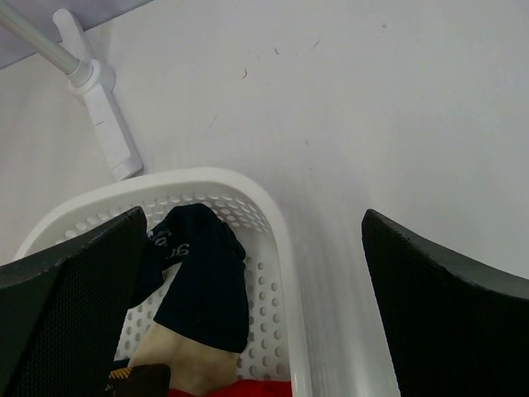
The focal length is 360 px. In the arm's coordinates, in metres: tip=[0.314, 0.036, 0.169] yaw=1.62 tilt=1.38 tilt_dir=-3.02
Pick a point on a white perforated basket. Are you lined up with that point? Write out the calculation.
White perforated basket: at (275, 355)
Spot straight below the gripper: (331, 286)
Gap right in the image ≈ -0.045 m
Gap up in the image ≈ -0.047 m
Image right, in the arm's axes = (cos(yaw), sin(yaw)) = (cos(1.62), sin(1.62)) = (-0.049, 0.999)
Image up, in the arm's axes = (-sin(yaw), cos(yaw)) = (-0.999, -0.049)
Move = gap right × image right + gap up × image up = -0.045 × (-0.049, 0.999) + (-0.047) × (-0.999, -0.049) = (0.049, -0.043) m
Goal = tip + move = (0.314, 0.036) + (0.049, -0.043) = (0.363, -0.007) m
Length of the move = √(0.049² + (-0.043)²) = 0.065 m
Lined up (within 0.02 m)? 0.065 ≥ 0.02, so no
